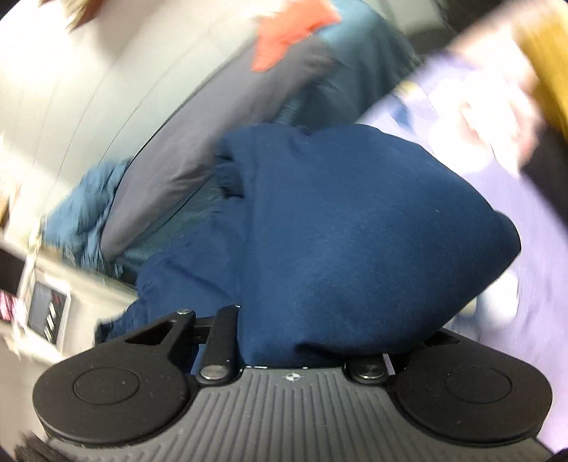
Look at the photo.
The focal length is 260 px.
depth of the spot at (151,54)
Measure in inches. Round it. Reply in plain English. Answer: The estimated depth of the spot at (151,54) from the camera is 34 inches.
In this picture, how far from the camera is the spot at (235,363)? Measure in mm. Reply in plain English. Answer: The depth of the spot at (235,363) is 62 millimetres.
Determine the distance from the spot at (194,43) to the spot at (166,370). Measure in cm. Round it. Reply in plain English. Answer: The Euclidean distance from the spot at (194,43) to the spot at (166,370) measures 127 centimetres.
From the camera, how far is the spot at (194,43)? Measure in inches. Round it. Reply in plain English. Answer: In camera coordinates, the spot at (194,43) has a depth of 34 inches.
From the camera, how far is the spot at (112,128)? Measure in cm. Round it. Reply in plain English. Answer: The z-distance from the camera to the spot at (112,128) is 115 centimetres.
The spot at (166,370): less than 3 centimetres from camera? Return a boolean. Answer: False
